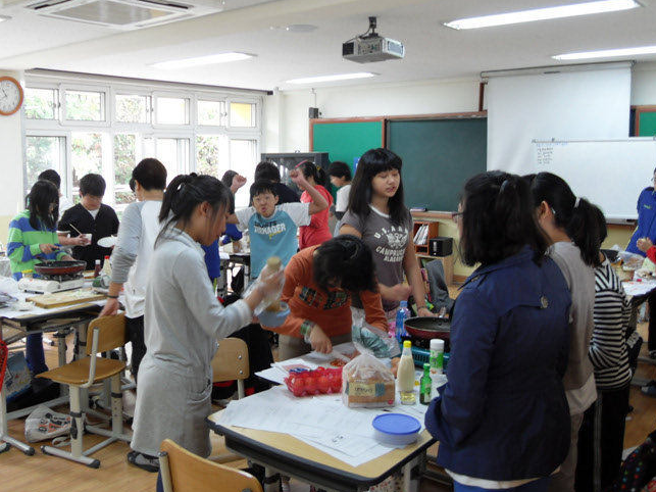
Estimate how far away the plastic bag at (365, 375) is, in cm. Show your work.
Edge pixels: (365, 349), (365, 407)
Actual size parallel to the image plane ≈ 20.7 cm
Apparent size = 407 - 349 = 58 px
Focal length ≈ 660 px
Depth = focal length · actual size / apparent size = 660 · 20.7 / 58 = 235.6 cm
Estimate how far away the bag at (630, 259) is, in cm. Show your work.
Edge pixels: (619, 258), (645, 258)
Actual size parallel to the image plane ≈ 18.9 cm
Apparent size = 645 - 619 = 26 px
Depth = focal length · actual size / apparent size = 660 · 18.9 / 26 = 479.8 cm
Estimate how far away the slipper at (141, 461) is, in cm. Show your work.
Edge pixels: (127, 457), (159, 466)
Actual size parallel to the image plane ≈ 17.5 cm
Apparent size = √((159 - 127)² + (466 - 457)²) = 33 px
Depth = focal length · actual size / apparent size = 660 · 17.5 / 33 = 350.0 cm
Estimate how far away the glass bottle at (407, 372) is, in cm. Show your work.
Edge pixels: (404, 341), (406, 405)
Actual size parallel to the image plane ≈ 23.0 cm
Apparent size = √((406 - 404)² + (405 - 341)²) = 64 px
Depth = focal length · actual size / apparent size = 660 · 23.0 / 64 = 237.2 cm
